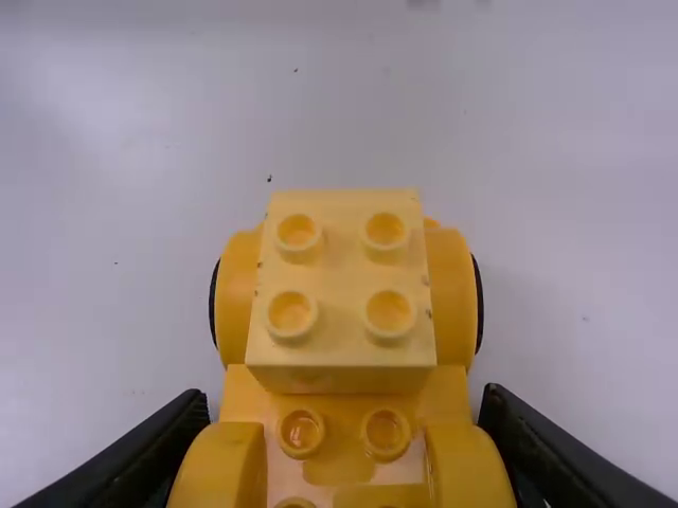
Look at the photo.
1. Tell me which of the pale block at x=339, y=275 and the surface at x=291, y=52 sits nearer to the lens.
pale block at x=339, y=275
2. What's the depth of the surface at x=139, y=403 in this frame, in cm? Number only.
10.7
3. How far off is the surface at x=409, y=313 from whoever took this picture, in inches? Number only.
2.7
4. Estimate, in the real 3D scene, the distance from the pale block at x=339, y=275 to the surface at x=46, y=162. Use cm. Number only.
15.0
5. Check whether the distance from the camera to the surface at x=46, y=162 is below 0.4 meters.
yes
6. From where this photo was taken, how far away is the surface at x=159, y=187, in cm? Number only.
15.0
